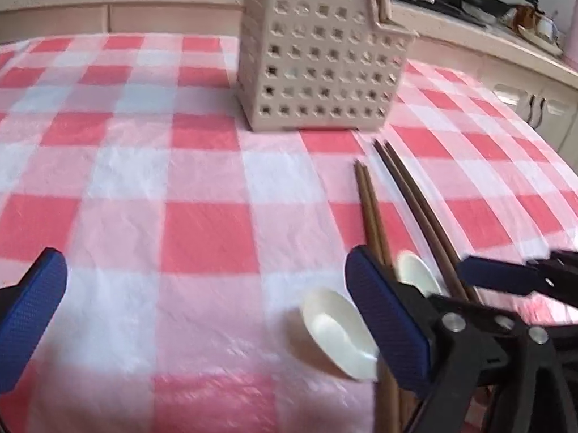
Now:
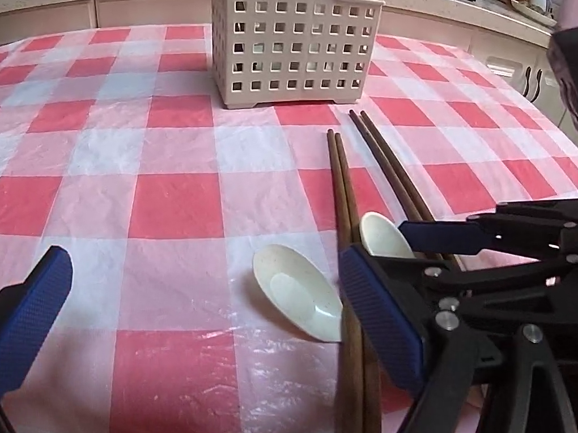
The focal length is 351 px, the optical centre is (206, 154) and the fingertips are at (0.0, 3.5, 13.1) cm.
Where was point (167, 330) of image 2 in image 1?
[207, 372]
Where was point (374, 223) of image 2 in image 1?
[410, 264]
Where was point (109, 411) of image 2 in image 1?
out of view
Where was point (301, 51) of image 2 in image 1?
[332, 78]
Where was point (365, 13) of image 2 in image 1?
[397, 43]
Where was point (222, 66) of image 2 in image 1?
[251, 87]
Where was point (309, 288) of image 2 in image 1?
[347, 329]
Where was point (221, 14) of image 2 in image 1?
[254, 33]
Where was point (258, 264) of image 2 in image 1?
[305, 308]
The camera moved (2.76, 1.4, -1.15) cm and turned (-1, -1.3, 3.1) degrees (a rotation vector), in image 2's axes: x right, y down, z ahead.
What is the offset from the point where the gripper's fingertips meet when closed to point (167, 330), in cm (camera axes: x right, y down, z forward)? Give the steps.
In image 1: (207, 372)
Lens distortion: too large to triangulate
Depth by eye ≈ 15.4 cm
Right of the camera ≈ -1.9 cm
Down from the camera ≈ 8.5 cm
Offset = (right, down, depth) - fingertips = (-1.9, 8.5, 15.4) - (0.0, 3.5, 13.1) = (-1.9, 5.0, 2.3) cm
Between the fingers? no
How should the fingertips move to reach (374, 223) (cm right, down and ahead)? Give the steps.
In image 1: (410, 264)
Lens distortion: too large to triangulate
Depth by eye ≈ 18.1 cm
Right of the camera ≈ 9.6 cm
Down from the camera ≈ 3.9 cm
Offset = (right, down, depth) - fingertips = (9.6, 3.9, 18.1) - (0.0, 3.5, 13.1) = (9.6, 0.4, 5.0) cm
Between the fingers? no
